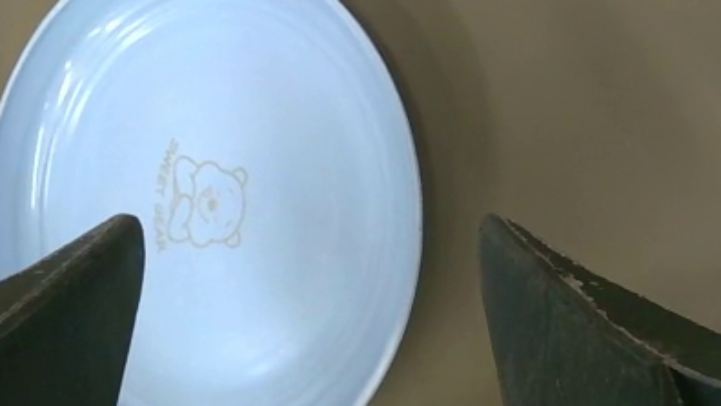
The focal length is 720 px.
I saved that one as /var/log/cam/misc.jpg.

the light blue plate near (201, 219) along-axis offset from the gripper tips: 6.6 centimetres
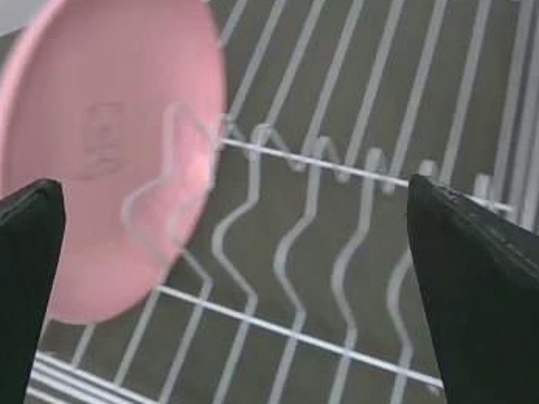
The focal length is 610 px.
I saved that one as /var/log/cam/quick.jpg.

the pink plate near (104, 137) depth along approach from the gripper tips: 12.9 centimetres
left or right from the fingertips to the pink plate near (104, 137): left
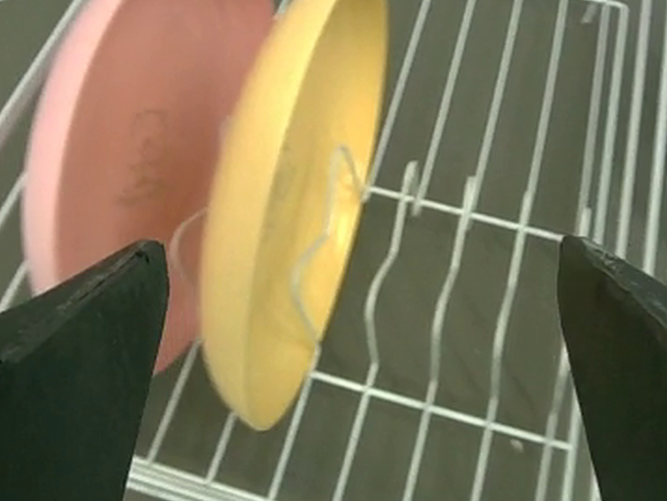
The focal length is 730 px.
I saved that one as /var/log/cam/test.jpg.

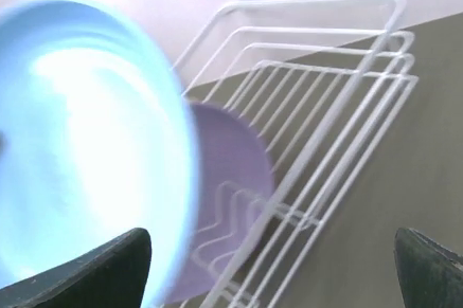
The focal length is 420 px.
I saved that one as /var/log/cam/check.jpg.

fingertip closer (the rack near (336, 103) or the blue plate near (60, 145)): the blue plate
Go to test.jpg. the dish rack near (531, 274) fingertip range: 28.9 centimetres
